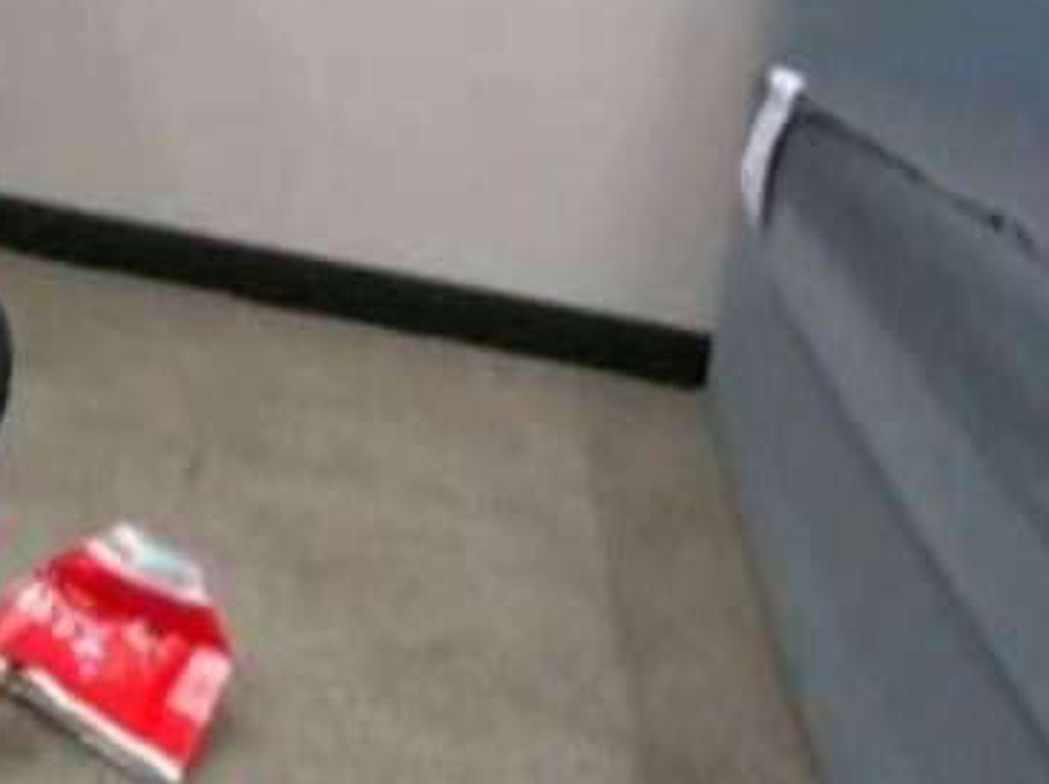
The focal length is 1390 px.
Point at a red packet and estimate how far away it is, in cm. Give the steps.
Location: (107, 636)
Opposite edges: (32, 578), (216, 706)
Apparent size = sqrt((216 - 32)**2 + (706 - 578)**2) = 224 px
True size ~ 13.9 cm
Distance from the camera = focal length * true size / apparent size = 1390 * 13.9 / 224 = 86.3 cm
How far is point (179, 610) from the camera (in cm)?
81.8
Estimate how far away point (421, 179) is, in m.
1.458
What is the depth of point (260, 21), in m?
1.425
